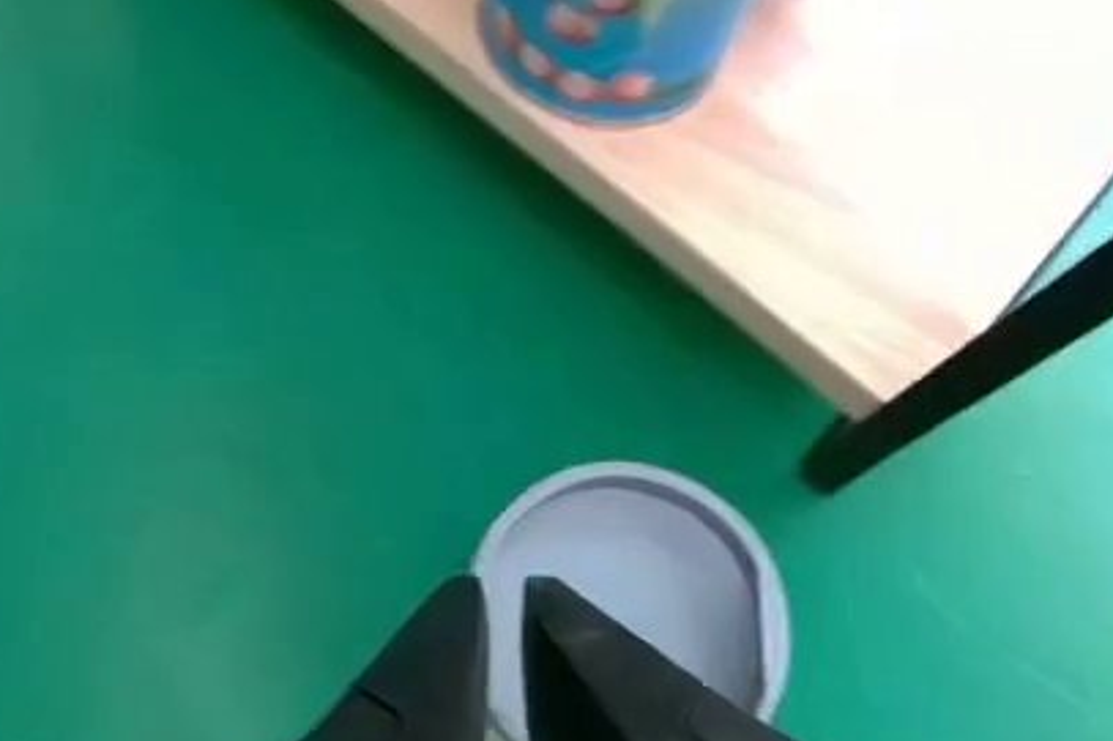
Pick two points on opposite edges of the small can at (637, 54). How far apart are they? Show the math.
True size ≈ 5.7 cm
Edge pixels: (490, 54), (723, 54)
Size in pixels = 723 - 490 = 233 px
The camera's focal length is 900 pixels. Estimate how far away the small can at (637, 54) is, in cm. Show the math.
Depth = focal length · true size / size in pixels = 900 · 5.7 / 233 = 22.0 cm
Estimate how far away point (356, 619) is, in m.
0.227
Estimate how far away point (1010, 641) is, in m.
0.236
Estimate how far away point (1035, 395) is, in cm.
26.1
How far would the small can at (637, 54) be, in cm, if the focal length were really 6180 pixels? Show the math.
Depth = focal length · true size / size in pixels = 6180 · 5.7 / 233 = 151.2 cm
